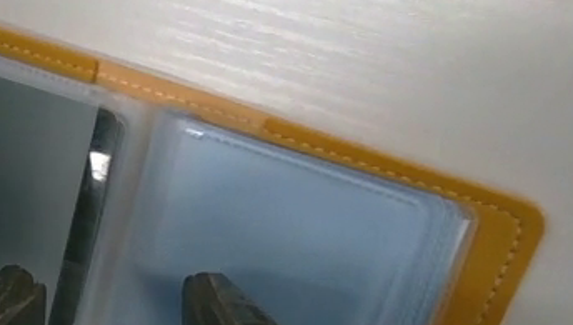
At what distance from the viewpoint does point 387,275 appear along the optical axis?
0.16m

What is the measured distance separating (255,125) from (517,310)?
66 mm

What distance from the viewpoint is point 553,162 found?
0.506 feet

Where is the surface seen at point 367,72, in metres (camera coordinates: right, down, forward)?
(0.016, -0.019, 0.159)

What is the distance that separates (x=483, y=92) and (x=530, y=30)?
0.01 metres

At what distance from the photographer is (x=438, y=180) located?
159 mm

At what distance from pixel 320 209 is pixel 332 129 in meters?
0.02

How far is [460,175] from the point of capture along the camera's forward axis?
158 millimetres

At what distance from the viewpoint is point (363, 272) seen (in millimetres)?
163

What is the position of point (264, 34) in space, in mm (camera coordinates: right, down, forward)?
(-6, -28, 162)

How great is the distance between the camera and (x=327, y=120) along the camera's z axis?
6.38 inches

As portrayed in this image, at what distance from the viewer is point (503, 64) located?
0.503 ft

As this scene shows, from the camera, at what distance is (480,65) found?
0.15 metres

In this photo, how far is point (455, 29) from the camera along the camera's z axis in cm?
15.4

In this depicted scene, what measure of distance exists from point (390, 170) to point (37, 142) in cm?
8.5

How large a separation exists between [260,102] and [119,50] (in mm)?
37

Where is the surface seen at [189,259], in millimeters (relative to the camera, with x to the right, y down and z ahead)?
(-23, 23, 168)

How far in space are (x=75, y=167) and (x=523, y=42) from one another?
101 millimetres
